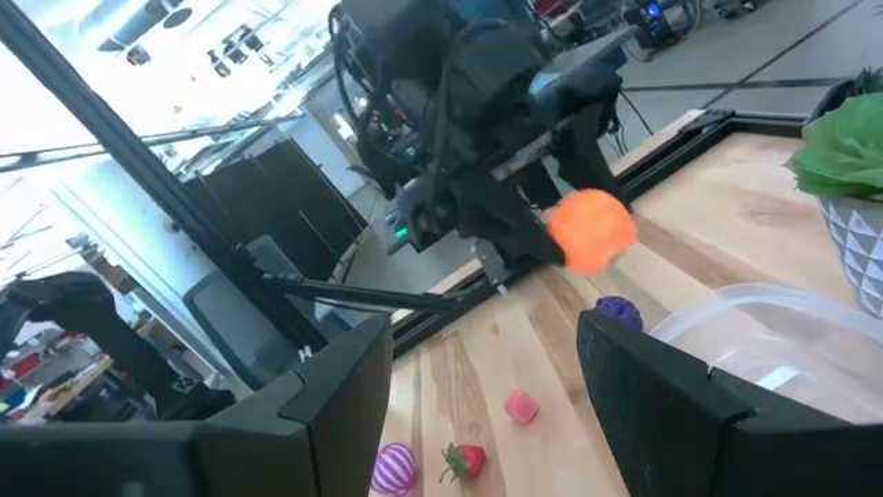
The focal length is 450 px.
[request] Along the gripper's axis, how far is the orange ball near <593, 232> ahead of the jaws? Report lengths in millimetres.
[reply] 161 millimetres in the pointing direction.
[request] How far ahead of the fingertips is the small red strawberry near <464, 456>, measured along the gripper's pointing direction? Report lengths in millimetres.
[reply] About 239 millimetres along the axis.
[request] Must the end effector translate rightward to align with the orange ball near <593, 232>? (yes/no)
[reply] Yes.
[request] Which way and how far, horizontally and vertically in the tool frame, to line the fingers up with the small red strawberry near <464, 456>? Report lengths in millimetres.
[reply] Go 10 millimetres right and 281 millimetres down.
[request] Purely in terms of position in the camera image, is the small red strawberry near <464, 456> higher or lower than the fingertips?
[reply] In the camera image, the small red strawberry near <464, 456> appears lower than the fingertips.
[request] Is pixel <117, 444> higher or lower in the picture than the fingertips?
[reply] In the picture, pixel <117, 444> appears lower than the fingertips.
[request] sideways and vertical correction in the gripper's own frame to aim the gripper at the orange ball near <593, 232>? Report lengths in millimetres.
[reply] Move 80 millimetres right and 29 millimetres down.
